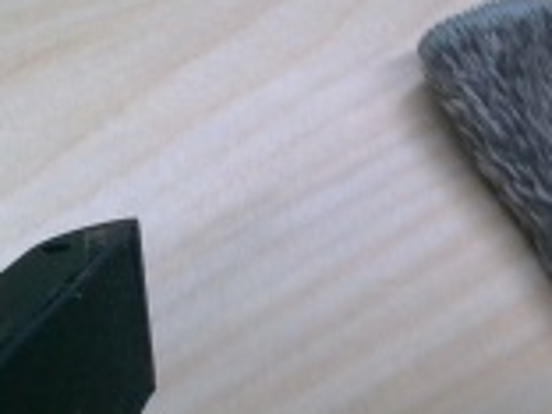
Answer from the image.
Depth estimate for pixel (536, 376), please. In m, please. 0.144 metres
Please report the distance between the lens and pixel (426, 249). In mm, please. 156 millimetres
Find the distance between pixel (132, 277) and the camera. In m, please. 0.094 metres
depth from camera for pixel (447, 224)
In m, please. 0.158 metres
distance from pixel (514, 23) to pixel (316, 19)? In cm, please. 4.6 centimetres
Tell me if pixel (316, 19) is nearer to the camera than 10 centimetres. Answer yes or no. No
